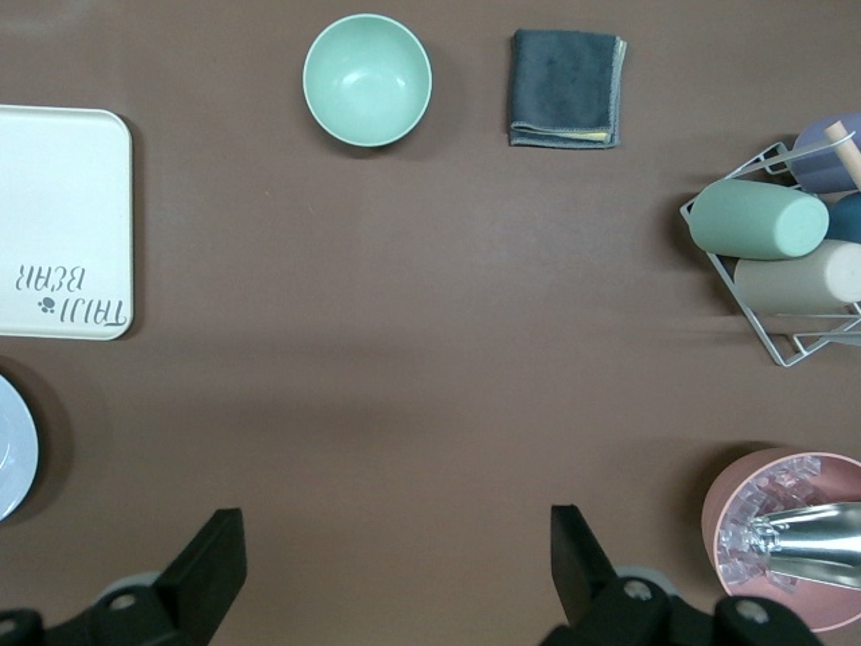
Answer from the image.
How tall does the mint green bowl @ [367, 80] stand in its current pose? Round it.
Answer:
4 centimetres
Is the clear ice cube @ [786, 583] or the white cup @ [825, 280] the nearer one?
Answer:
The white cup
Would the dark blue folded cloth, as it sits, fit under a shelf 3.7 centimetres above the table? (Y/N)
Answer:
Y
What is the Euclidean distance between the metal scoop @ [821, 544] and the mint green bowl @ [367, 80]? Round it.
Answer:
71 centimetres
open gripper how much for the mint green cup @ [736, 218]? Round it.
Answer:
7 centimetres
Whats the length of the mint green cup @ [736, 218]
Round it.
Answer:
12 centimetres
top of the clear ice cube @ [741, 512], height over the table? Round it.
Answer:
6 centimetres
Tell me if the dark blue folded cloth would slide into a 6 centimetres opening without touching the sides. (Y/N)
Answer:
N
